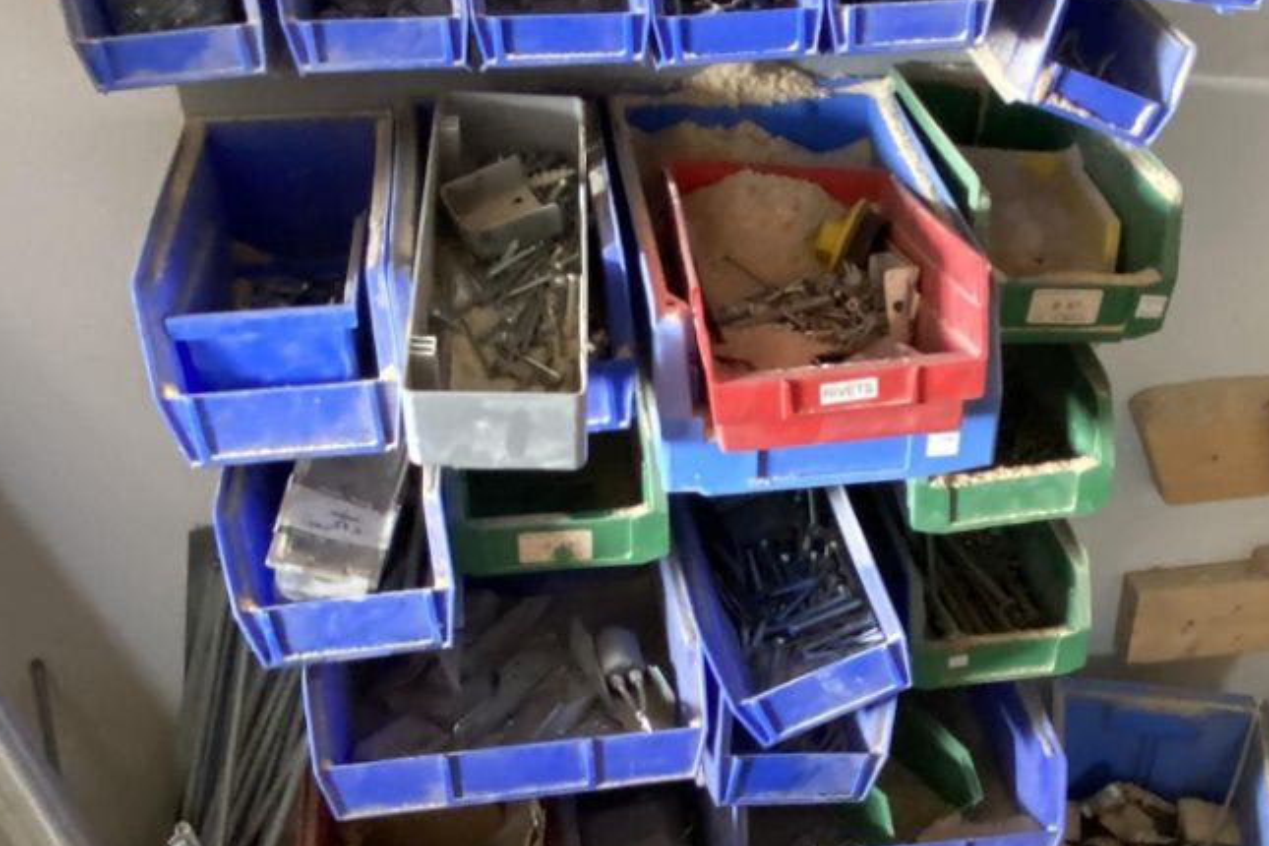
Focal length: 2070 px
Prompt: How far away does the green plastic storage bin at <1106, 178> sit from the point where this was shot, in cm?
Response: 118.0

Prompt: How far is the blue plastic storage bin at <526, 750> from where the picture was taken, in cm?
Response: 113.5

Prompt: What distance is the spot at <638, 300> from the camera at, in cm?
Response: 102.9

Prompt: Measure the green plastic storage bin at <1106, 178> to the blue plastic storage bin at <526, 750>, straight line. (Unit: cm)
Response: 46.1

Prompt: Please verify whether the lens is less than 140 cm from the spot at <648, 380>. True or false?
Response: true

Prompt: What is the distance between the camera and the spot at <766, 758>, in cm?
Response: 116.6

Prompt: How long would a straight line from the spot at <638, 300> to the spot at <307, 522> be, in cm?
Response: 20.3

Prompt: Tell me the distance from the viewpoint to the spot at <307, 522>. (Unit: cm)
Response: 105.0

